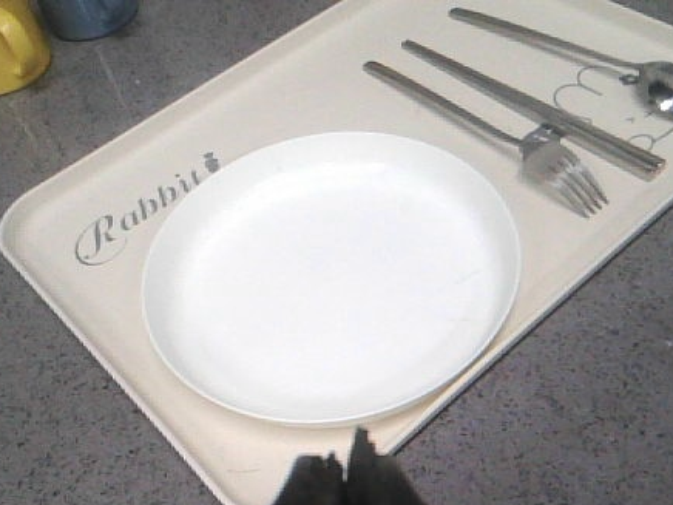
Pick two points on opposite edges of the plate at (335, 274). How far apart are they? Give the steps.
True size ≈ 18.1 cm
Opposite edges: (144, 278), (517, 278)
Size in the image = 517 − 144 = 373 px
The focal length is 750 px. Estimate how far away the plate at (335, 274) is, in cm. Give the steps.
Distance from the camera = focal length × true size / size in the image = 750 × 18.1 / 373 = 36.4 cm
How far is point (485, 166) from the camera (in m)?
0.419
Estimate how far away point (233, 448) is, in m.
0.331
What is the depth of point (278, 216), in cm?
40.9
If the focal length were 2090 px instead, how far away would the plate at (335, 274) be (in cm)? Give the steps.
Distance from the camera = focal length × true size / size in the image = 2090 × 18.1 / 373 = 101.4 cm
